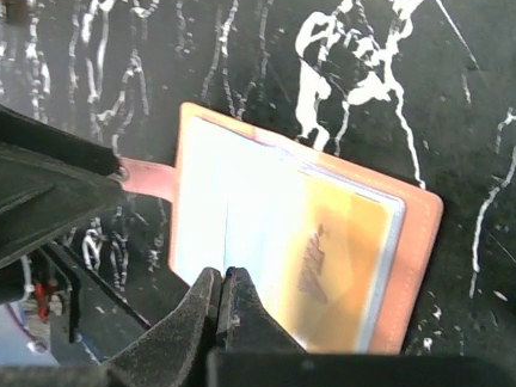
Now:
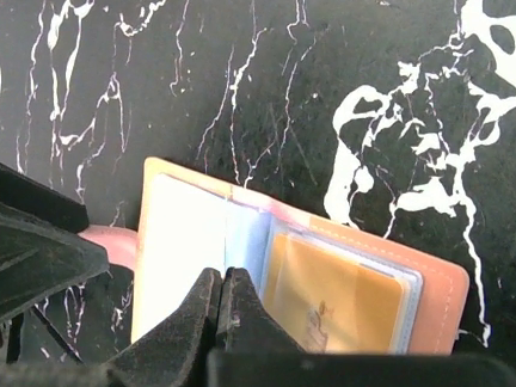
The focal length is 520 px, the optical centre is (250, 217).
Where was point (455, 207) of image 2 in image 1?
[389, 92]
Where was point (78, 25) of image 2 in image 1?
[105, 18]
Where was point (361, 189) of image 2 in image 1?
[322, 96]
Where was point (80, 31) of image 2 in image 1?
[107, 23]
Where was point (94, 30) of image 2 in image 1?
[117, 19]
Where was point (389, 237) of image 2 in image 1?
[346, 129]
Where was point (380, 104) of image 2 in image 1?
[327, 24]
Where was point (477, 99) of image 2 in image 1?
[393, 3]
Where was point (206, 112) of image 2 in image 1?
[205, 65]
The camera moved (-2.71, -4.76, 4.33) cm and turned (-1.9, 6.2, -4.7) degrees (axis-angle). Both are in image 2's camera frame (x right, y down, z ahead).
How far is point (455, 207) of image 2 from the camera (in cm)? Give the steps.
Same point in image 1: (389, 92)
Lens distortion: small
With the camera's turn undone = (389, 92) rotated by (1.9, -6.2, 4.7) degrees = (341, 86)
Shift in y = 86 - 207 = -121 px
Pixels from centre = 86 - 217 = -131 px
Depth = (focal length * move down - pixels from centre * move ahead) / shift = (520 * (-4.76) - (-131) * 4.33) / (-121) = (-2475.2 - (-567.23)) / (-121) = -1907.97 / (-121) = 15.8 cm
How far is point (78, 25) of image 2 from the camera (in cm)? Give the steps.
Same point in image 1: (105, 18)
Lens distortion: small
With the camera's turn undone = (105, 18) rotated by (1.9, -6.2, 4.7) degrees = (58, -24)
Shift in y = -24 - 25 = -49 px
Pixels from centre = -24 - 217 = -241 px
Depth = (focal length * move down - pixels from centre * move ahead) / shift = (520 * (-4.76) - (-241) * 4.33) / (-49) = (-2475.2 - (-1043.53)) / (-49) = -1431.67 / (-49) = 29.2 cm
